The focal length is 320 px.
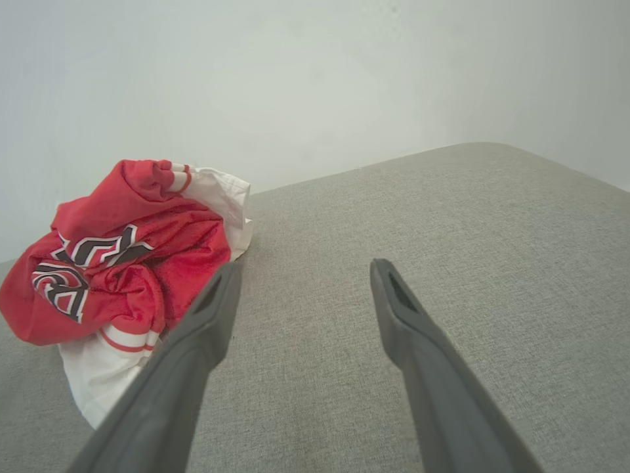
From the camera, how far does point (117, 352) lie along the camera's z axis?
214mm

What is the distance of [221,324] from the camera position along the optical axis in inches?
3.35

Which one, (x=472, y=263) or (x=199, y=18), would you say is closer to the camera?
(x=472, y=263)

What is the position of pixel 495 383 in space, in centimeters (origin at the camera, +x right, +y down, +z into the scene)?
(10.5, 8.5, 17.6)

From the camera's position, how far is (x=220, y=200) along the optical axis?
0.864 ft

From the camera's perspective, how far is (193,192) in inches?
9.71

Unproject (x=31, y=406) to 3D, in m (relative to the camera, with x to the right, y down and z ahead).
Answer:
(-0.213, 0.127, 0.222)

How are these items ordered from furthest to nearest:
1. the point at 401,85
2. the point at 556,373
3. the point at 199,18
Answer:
the point at 401,85, the point at 199,18, the point at 556,373

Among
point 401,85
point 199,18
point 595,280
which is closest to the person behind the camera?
point 595,280

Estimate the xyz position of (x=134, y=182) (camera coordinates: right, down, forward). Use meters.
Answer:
(-0.117, -0.035, 0.209)

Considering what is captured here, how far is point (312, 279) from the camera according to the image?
0.905 ft

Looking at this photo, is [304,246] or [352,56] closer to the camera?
[304,246]

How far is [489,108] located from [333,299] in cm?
62.1

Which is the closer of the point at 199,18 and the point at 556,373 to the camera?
the point at 556,373

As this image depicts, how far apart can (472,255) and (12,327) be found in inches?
14.44

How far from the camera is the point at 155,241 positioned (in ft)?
0.77

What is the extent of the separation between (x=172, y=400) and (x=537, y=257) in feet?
0.92

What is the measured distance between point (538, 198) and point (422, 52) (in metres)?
0.42

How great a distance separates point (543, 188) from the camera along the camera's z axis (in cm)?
34.3

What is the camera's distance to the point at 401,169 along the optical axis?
462 millimetres

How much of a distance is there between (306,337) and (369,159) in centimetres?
53.1

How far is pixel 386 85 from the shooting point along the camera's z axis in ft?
2.06

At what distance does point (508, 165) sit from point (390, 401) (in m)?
0.36
